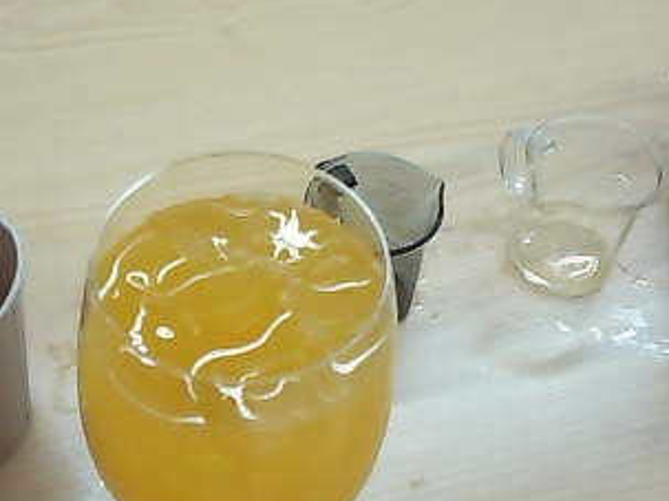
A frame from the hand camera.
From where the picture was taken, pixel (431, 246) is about 48.5 centimeters away.
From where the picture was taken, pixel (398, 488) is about 39.9 centimeters away.
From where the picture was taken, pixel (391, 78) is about 56.3 centimeters away.
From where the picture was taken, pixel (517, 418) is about 42.5 centimeters away.
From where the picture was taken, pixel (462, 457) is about 41.0 centimeters away.
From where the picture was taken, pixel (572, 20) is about 60.8 centimeters away.
